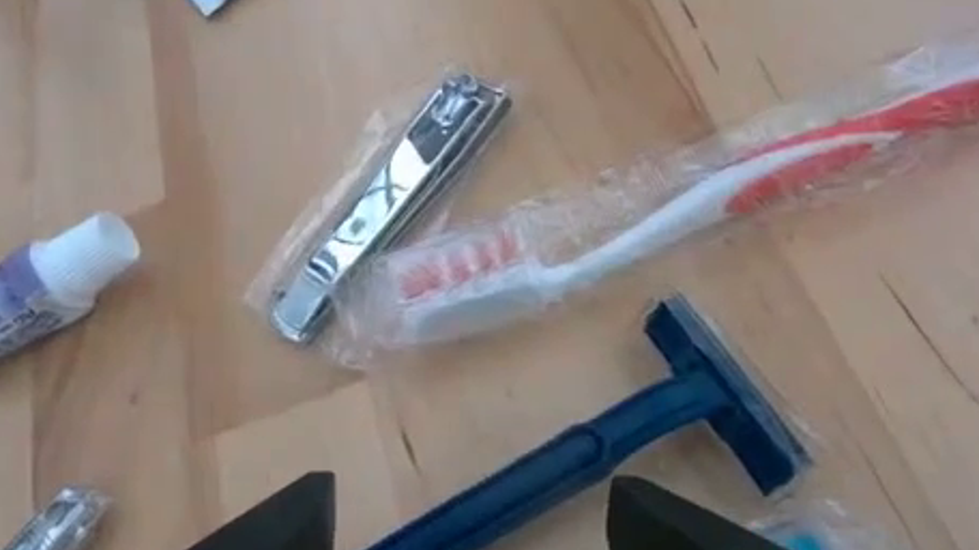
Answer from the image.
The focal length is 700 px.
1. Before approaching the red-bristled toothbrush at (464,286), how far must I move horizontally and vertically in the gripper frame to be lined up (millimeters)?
1 millimeter to the left, 23 millimeters up
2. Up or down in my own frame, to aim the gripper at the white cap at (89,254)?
up
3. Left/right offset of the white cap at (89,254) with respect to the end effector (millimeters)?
95 millimeters to the left
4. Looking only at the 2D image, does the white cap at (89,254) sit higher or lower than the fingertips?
higher
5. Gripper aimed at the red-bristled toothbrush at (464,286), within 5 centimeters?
yes
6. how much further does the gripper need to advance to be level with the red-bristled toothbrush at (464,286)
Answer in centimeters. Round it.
about 5 centimeters
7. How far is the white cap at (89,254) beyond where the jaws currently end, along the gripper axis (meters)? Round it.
about 0.08 meters
